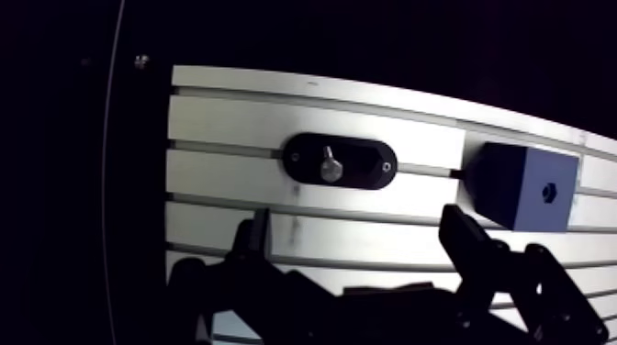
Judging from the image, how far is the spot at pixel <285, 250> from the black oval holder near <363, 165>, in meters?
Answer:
0.107 m.
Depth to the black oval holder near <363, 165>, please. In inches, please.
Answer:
12.1 in.
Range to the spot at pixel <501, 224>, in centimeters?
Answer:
27.8 cm.
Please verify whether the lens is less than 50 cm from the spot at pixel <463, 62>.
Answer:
Yes.
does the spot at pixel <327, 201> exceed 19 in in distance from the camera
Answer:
No.
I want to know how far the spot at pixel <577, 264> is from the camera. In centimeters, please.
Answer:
35.1 cm.
